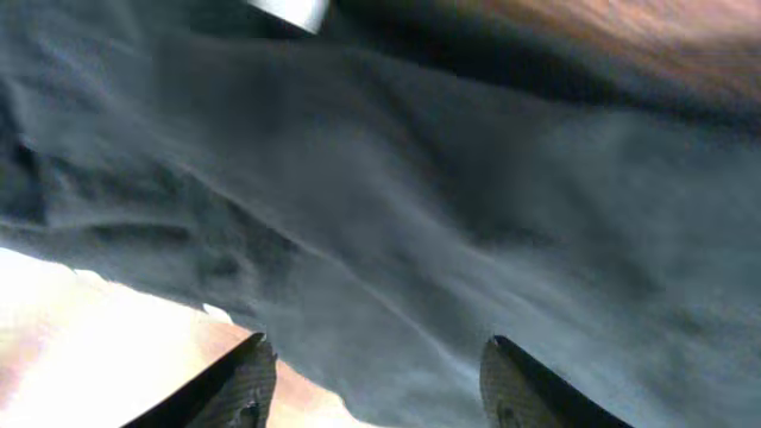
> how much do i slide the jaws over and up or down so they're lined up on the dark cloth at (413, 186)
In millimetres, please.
13 millimetres right; 19 millimetres up
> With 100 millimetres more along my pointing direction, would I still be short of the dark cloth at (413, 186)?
nope
